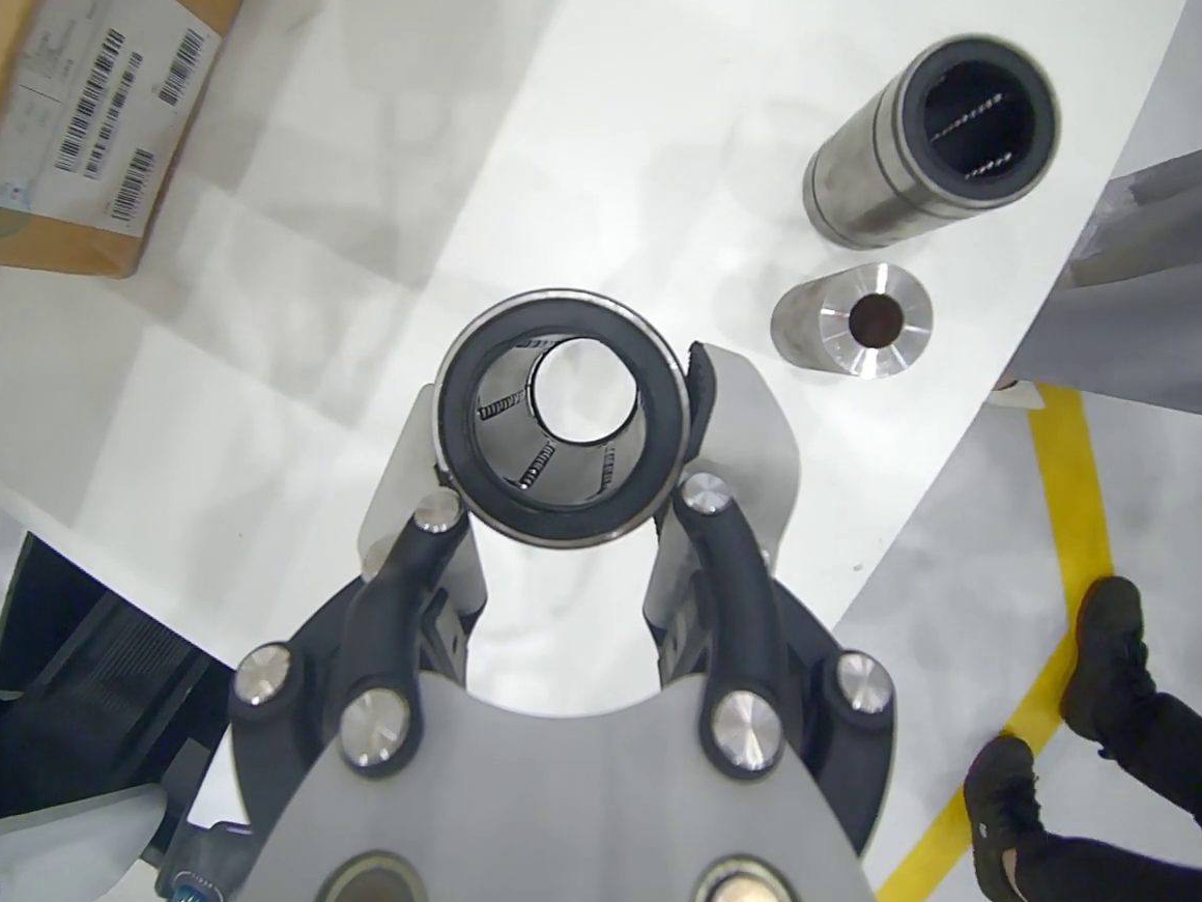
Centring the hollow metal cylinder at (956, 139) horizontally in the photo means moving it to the left.
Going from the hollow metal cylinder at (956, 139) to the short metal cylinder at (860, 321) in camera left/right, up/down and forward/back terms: 3.9 cm to the left, 6.5 cm down and 0.1 cm back.
